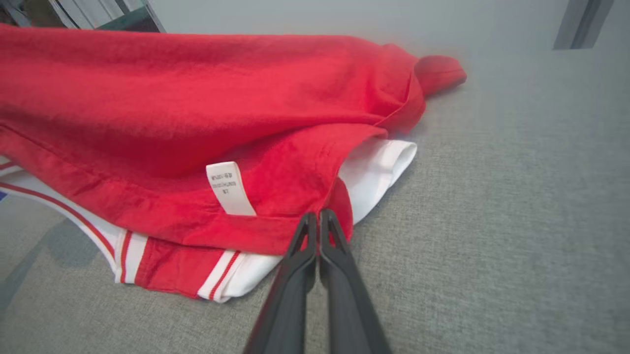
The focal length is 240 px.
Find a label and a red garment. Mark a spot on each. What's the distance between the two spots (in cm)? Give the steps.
Label: at (224, 172), depth: about 12.0 cm
Red garment: at (132, 107), depth: about 12.9 cm
Gap in the image plane: about 6.5 cm
Depth gap = 12.9 - 12.0 = 0.9 cm
Distance = sqrt(gap in the image plane^2 + depth gap^2) = sqrt(6.5^2 + 0.9^2) = 6.6 cm
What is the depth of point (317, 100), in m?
0.161
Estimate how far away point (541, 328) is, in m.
0.091
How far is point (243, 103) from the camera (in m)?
0.144
